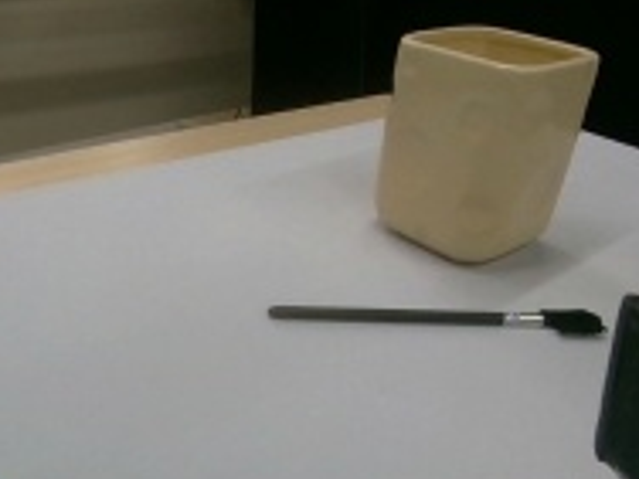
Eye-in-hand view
### From the camera, how far is the spot at (497, 429)? (in mm)
The distance from the camera to the spot at (497, 429) comes out to 298 millimetres.

### Measure how much further back the cream square cup located at (487, 144) is relative to the spot at (531, 392). (in mm)
Seen from the camera, the cream square cup located at (487, 144) lies further off than the spot at (531, 392) by about 61 millimetres.

### Is it the spot at (130, 113) or the thin black brush located at (436, 321) that's farther from the camera?
Of the spot at (130, 113) and the thin black brush located at (436, 321), the more remote from the camera is the spot at (130, 113).

### how far apart the thin black brush located at (436, 321) and the cream square cup located at (487, 144)
(in mm)
The distance from the thin black brush located at (436, 321) to the cream square cup located at (487, 144) is 92 millimetres.

### For this photo, is the spot at (185, 96) or the spot at (389, 161) closer to the camera?
In the comparison between the spot at (185, 96) and the spot at (389, 161), the closer to the camera is the spot at (389, 161).

### How far back from the lens is the spot at (559, 154)? (in mm)
Along the camera's viewing axis, the spot at (559, 154) is 413 millimetres out.

### how far away is the spot at (355, 263) from the camera in this shot
(in mm)
In camera coordinates, the spot at (355, 263) has a depth of 407 millimetres.

